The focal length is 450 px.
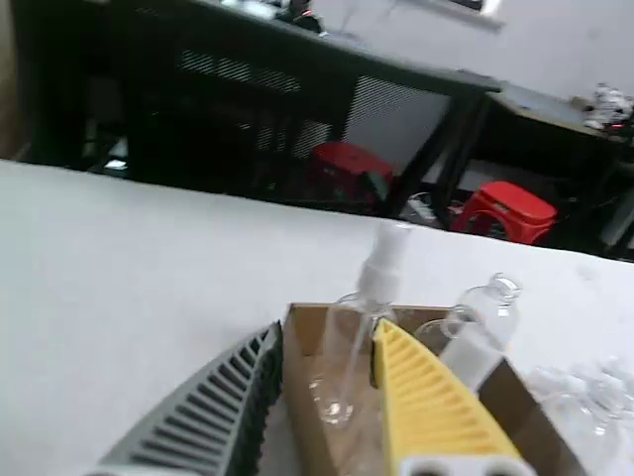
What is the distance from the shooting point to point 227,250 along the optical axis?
1.629 feet

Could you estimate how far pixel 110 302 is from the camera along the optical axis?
383 mm

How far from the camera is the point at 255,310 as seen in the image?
1.362ft

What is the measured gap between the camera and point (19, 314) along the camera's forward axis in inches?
13.76

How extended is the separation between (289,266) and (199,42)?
0.987ft

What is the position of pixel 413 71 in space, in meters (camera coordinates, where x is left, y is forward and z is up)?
(-0.125, 0.588, 0.219)

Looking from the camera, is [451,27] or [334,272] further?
[451,27]

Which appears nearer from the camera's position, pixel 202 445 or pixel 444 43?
pixel 202 445

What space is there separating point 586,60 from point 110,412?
2.833 m

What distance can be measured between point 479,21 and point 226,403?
2544 mm

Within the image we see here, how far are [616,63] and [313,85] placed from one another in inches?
100.32

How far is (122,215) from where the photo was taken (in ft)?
1.656

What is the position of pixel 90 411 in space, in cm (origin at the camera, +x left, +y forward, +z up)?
(14.9, 29.4, -11.2)

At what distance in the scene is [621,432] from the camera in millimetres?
386

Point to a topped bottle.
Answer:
[360,332]

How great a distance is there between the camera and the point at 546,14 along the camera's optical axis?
2.255m

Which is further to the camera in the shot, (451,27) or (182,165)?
(451,27)

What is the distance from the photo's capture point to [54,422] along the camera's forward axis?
0.281m
